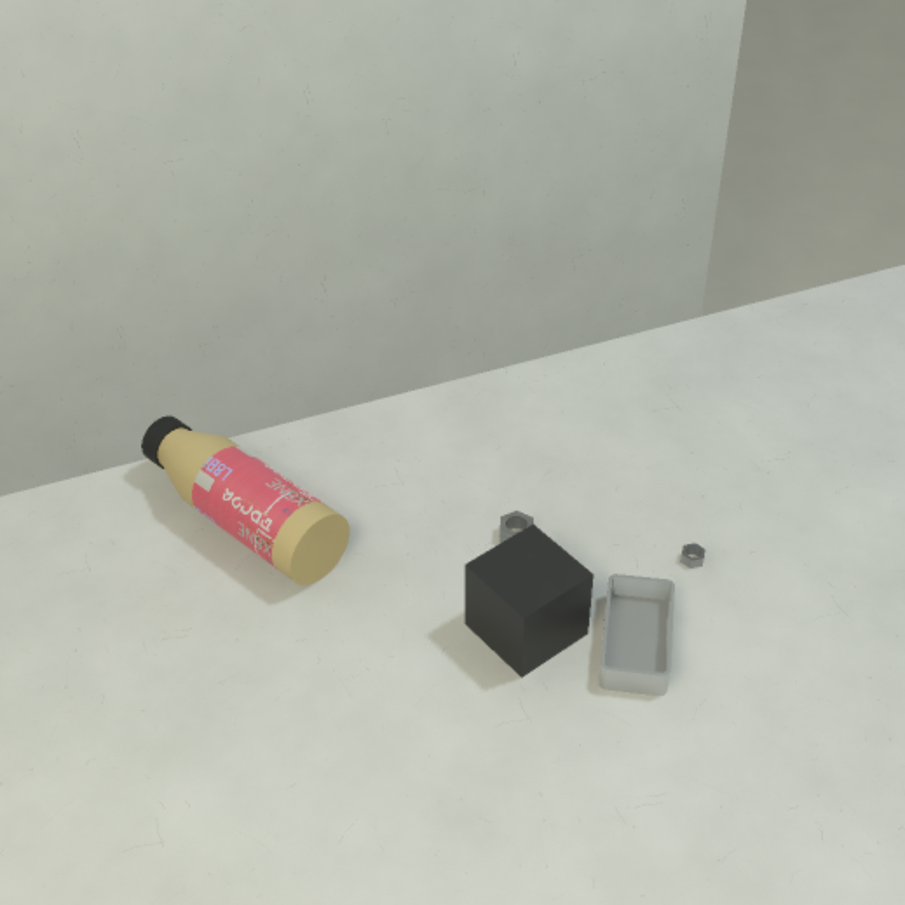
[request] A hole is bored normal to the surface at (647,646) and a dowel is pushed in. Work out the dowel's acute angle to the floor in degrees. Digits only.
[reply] 90
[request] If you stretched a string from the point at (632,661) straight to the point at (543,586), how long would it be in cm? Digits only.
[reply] 7
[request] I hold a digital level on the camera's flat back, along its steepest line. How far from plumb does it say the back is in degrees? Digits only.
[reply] 42
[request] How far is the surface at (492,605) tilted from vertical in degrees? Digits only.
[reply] 0
